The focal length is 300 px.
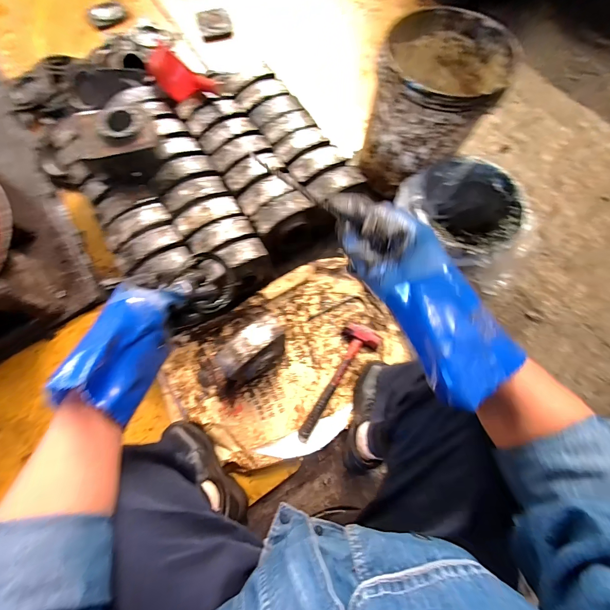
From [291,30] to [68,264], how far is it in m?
1.204

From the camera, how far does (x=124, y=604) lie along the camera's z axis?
0.898 feet

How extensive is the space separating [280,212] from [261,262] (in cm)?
13.1

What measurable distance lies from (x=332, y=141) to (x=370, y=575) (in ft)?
5.170

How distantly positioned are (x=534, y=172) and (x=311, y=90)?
3.127 feet

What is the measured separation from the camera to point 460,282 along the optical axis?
0.275 meters

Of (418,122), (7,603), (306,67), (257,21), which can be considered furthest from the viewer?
(306,67)

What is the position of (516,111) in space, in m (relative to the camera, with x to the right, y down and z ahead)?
(0.692, -0.633, 0.979)

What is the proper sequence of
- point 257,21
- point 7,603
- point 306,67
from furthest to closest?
point 306,67, point 257,21, point 7,603

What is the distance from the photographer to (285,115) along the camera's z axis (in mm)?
795

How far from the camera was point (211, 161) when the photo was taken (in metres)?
0.770

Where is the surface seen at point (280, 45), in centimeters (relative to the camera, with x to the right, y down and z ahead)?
(-9.9, -103.2, 117.1)

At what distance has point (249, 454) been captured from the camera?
2.267 feet

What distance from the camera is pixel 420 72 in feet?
2.585

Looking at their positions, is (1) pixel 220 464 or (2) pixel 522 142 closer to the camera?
(1) pixel 220 464

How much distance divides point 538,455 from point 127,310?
0.422 metres

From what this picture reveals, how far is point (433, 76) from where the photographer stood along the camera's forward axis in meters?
0.794

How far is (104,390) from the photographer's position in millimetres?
276

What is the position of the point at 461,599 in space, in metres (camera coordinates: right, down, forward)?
(0.104, 0.196, 0.199)

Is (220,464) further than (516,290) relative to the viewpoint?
No

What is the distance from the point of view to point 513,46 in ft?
2.122

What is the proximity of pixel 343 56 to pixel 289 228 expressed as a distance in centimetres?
101.7

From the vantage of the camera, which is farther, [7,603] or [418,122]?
[418,122]
